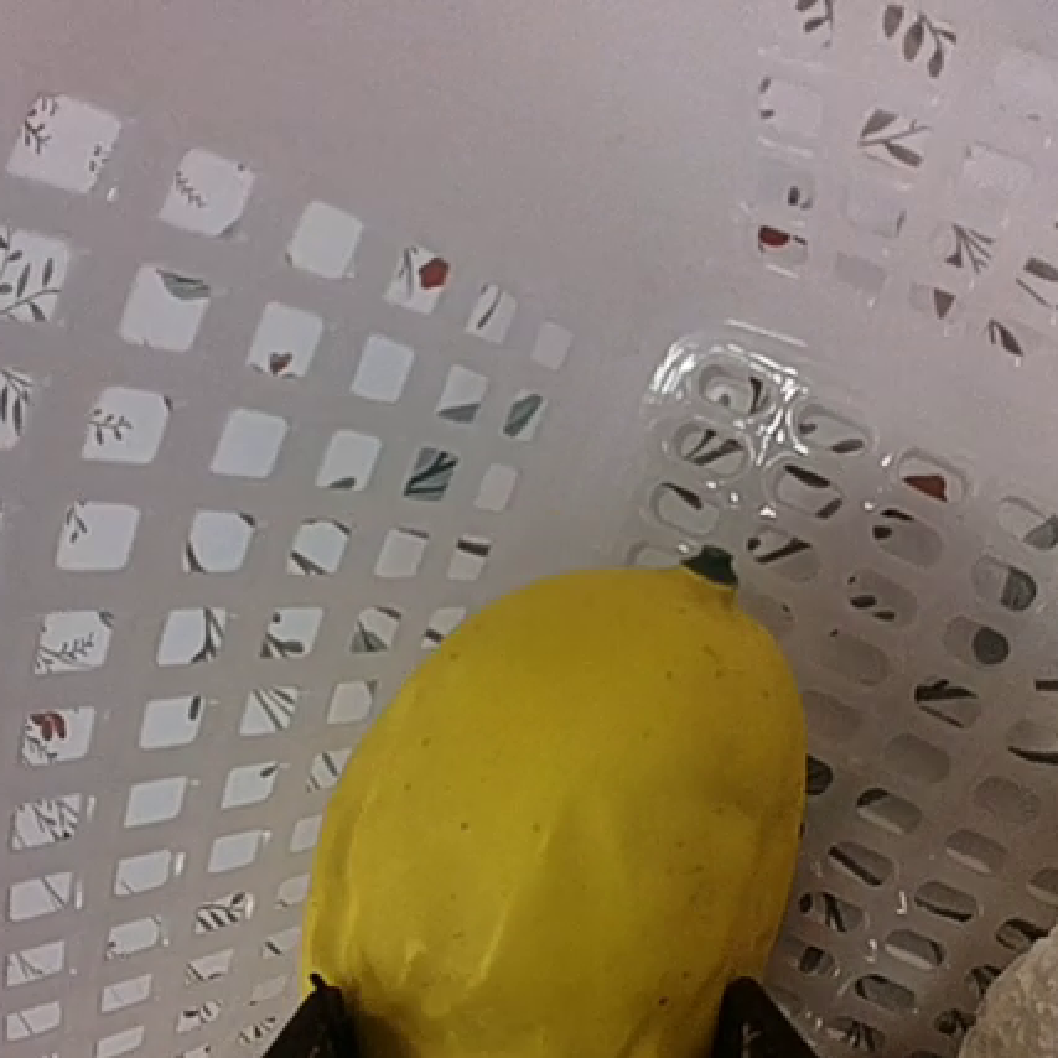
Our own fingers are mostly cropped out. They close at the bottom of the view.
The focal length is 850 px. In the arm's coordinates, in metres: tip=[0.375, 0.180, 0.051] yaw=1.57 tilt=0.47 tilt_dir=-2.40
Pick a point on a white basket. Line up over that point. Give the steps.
White basket: pixel (407, 308)
Spot straight below the gripper: (535, 1021)
Error right in the picture ≈ -0.012 m
Error up in the picture ≈ 0.083 m
Picture right, in the arm's axes = (cos(yaw), sin(yaw)) = (cos(1.57), sin(1.57)) = (0.001, 1.000)
Picture up, in the arm's axes = (-sin(yaw), cos(yaw)) = (-1.000, 0.001)
Move = error right × picture right + error up × picture up = -0.012 × (0.001, 1.000) + 0.083 × (-1.000, 0.001) = (-0.083, -0.012) m
Target = tip + move = (0.375, 0.180) + (-0.083, -0.012) = (0.292, 0.168) m
Distance to move = √((-0.083)² + (-0.012)²) = 0.084 m
Already lined up (within 0.02 m)? 0.084 ≥ 0.02, so no
